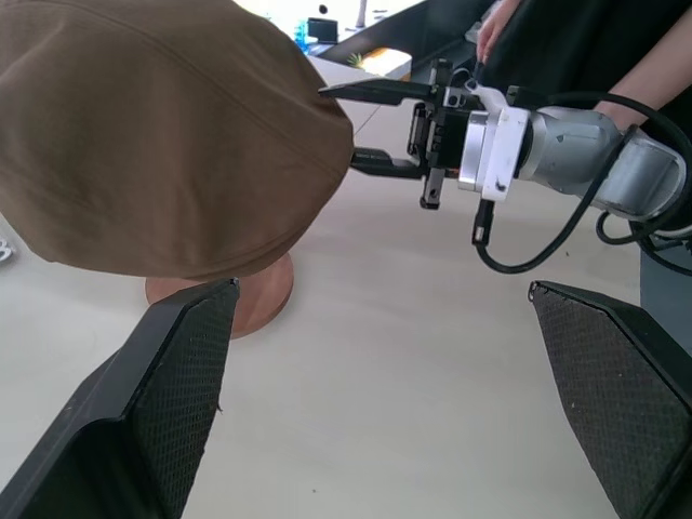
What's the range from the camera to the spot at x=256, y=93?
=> 235 mm.
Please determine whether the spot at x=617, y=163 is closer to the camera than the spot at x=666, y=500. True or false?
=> False.
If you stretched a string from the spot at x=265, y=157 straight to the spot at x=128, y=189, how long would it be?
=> 76 mm.
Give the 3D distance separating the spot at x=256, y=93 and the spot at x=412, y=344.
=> 254 mm.
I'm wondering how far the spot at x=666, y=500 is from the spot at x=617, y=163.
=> 314 mm.
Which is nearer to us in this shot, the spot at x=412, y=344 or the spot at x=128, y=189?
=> The spot at x=128, y=189.
